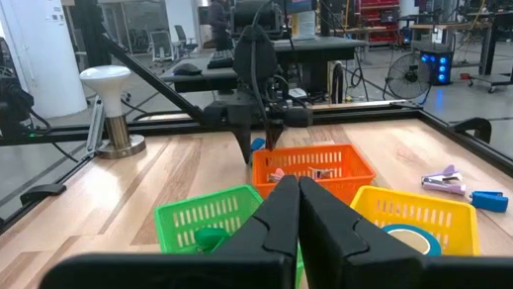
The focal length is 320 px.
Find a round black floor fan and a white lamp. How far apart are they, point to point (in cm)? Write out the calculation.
Round black floor fan: pixel (408, 84), depth ≈ 340.6 cm
White lamp: pixel (103, 78), depth ≈ 59.6 cm
Difference across the image ≈ 186.2 cm
Depth difference = 340.6 − 59.6 = 281.0 cm
Total distance = √(difference across the image² + depth difference²) = √(186.2² + 281.0²) = 337.1 cm
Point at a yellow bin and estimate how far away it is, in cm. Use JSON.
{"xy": [446, 217], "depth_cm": 32.8}
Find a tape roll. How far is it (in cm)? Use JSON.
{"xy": [410, 235], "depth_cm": 33.0}
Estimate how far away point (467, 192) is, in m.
0.445
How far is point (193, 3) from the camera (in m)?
4.010
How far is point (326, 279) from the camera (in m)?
0.070
